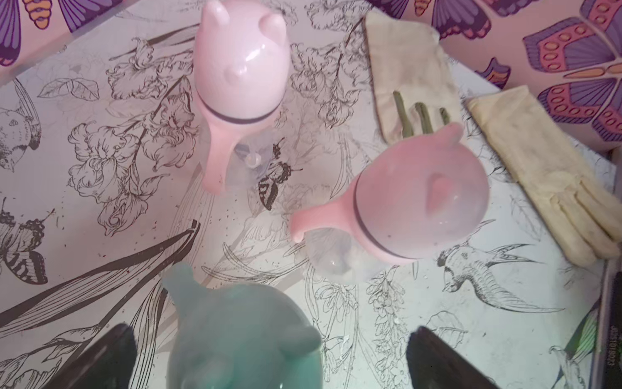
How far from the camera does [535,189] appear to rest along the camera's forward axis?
42.6cm

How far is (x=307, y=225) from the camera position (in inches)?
8.58

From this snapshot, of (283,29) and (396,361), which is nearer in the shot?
(283,29)

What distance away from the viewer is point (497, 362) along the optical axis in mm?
333

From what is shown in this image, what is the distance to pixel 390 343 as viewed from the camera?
306mm

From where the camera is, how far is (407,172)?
0.529 feet

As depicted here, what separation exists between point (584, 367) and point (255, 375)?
428mm

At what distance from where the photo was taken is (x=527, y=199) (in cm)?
42.8

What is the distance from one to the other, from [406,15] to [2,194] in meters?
0.630

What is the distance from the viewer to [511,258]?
1.266 feet

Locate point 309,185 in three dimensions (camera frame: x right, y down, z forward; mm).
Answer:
(-4, -11, 343)

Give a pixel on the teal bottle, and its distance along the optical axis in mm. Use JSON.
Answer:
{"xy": [241, 362], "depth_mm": 96}

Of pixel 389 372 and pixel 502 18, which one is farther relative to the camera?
pixel 502 18

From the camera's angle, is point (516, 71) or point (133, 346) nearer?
point (133, 346)

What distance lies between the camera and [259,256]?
0.296 metres

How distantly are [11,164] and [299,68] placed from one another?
0.363 m

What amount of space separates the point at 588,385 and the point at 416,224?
0.351m

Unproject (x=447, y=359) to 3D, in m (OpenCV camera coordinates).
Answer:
(0.037, 0.043, 0.085)
